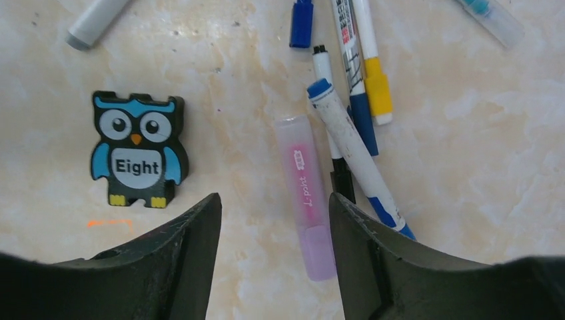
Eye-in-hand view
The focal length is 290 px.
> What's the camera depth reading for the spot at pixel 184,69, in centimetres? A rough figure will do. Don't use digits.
eighteen centimetres
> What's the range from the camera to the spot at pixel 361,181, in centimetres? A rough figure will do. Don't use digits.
eighteen centimetres
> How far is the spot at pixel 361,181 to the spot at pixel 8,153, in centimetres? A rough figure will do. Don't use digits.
twenty-three centimetres
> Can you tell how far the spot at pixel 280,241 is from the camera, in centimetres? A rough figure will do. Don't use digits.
twenty-one centimetres
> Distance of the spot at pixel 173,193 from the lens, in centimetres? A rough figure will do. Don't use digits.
nineteen centimetres
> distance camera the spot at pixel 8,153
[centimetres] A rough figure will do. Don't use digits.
nineteen centimetres
